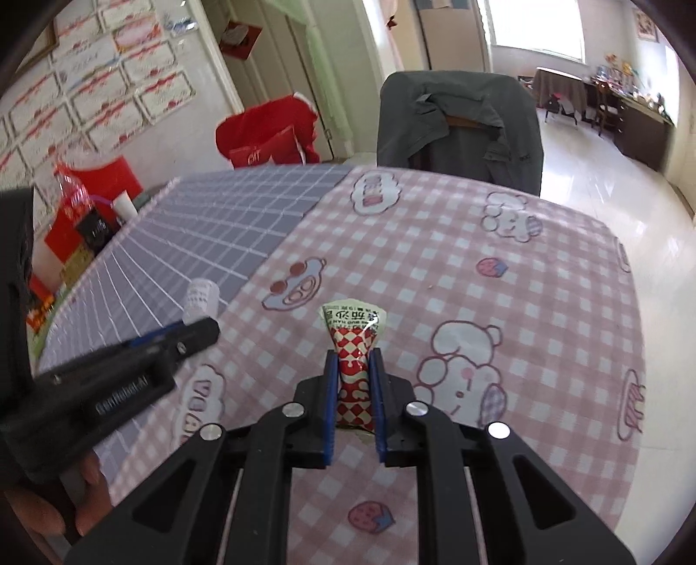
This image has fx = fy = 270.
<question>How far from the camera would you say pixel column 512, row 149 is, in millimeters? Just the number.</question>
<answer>592</answer>
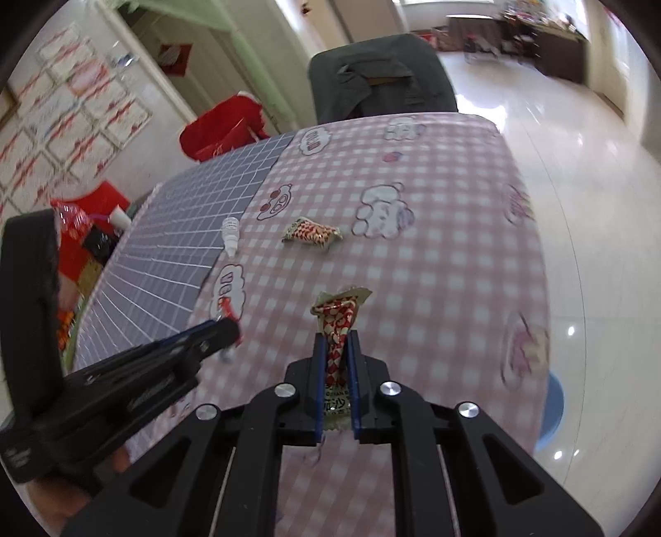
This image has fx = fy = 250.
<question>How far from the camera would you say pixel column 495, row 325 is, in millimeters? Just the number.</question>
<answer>162</answer>
